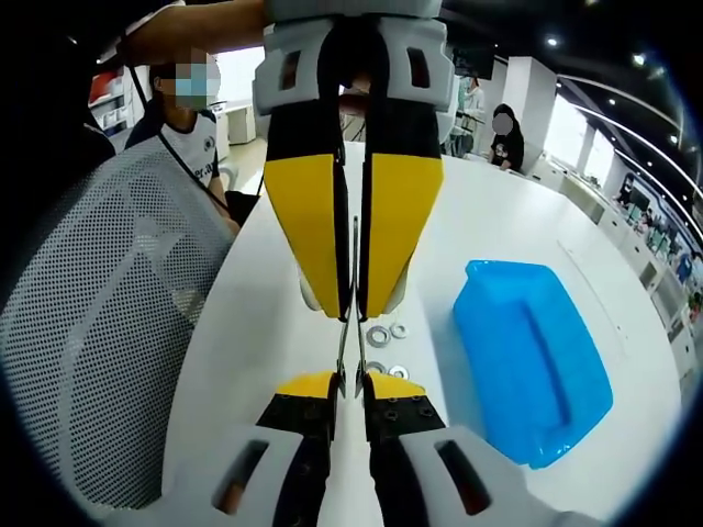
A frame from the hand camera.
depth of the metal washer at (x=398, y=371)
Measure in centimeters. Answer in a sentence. The distance between the camera and the metal washer at (x=398, y=371) comes out to 15.4 cm.
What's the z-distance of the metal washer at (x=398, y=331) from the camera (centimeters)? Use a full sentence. The metal washer at (x=398, y=331) appears at a camera distance of 18.2 cm.
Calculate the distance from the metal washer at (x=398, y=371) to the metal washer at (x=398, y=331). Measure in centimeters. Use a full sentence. The direct distance between the metal washer at (x=398, y=371) and the metal washer at (x=398, y=331) works out to 3.7 cm.
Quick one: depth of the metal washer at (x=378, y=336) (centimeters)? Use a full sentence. Relative to the camera, the metal washer at (x=378, y=336) sits at a depth of 17.6 cm.
